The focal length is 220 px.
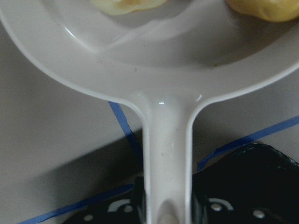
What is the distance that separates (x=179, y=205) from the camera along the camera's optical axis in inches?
5.55

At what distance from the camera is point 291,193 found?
19.0cm

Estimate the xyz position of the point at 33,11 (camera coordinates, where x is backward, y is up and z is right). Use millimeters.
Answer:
(-163, 77, -88)

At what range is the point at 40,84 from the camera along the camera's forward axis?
22.9cm

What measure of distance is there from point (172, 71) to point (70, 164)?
0.164m

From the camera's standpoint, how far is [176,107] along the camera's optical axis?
0.491ft

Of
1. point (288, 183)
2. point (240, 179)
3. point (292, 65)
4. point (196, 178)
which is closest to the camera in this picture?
point (292, 65)

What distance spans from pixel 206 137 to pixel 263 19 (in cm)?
13.1

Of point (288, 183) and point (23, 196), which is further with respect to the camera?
point (23, 196)

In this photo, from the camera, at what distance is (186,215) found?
0.455 ft

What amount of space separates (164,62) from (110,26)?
0.186 feet

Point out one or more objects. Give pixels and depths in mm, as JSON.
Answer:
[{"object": "dustpan", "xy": [140, 56], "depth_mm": 190}]

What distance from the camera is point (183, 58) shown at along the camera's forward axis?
0.191 metres

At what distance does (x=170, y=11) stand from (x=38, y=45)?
11.2 cm

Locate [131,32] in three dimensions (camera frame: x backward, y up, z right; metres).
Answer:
(-0.191, 0.071, -0.017)

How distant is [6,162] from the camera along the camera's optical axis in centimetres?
25.4

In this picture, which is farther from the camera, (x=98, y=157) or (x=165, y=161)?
(x=98, y=157)

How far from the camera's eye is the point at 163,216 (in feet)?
0.465
